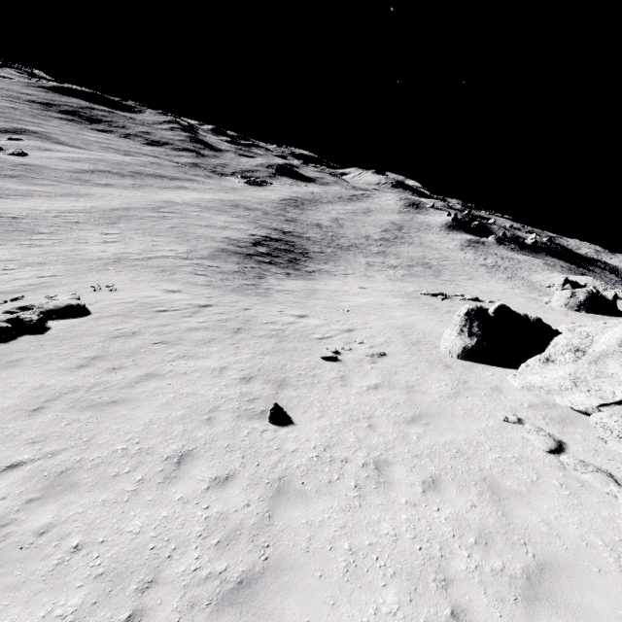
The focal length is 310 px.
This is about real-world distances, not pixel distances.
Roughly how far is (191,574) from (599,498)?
751cm

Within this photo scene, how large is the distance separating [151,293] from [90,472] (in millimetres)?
13106

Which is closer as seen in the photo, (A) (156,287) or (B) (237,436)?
(B) (237,436)

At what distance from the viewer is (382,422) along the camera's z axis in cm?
844

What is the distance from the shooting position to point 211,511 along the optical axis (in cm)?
546

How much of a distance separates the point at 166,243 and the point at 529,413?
102 feet

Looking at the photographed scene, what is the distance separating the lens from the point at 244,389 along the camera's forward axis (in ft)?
31.4

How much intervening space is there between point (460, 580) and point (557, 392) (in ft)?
26.6

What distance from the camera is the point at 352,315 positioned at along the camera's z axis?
2033 centimetres

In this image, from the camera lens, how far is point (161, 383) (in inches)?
367

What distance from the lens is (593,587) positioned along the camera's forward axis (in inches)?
177

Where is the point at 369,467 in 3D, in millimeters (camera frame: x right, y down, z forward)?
(1274, 3401, 6738)

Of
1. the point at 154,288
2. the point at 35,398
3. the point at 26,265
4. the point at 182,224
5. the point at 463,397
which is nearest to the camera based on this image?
the point at 35,398

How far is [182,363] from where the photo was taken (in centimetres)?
1061

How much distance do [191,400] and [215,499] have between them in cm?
347

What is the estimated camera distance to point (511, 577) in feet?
15.1

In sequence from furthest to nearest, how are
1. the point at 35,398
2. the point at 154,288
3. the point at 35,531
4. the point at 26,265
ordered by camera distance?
the point at 26,265, the point at 154,288, the point at 35,398, the point at 35,531

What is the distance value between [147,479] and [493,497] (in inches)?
264

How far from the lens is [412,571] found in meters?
4.66

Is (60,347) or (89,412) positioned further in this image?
(60,347)

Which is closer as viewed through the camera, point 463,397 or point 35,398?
point 35,398

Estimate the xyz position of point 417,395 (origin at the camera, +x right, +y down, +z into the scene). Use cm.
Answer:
(343, 271, 1002)

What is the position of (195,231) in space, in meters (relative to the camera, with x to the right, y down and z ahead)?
(-13.70, -9.42, 37.00)
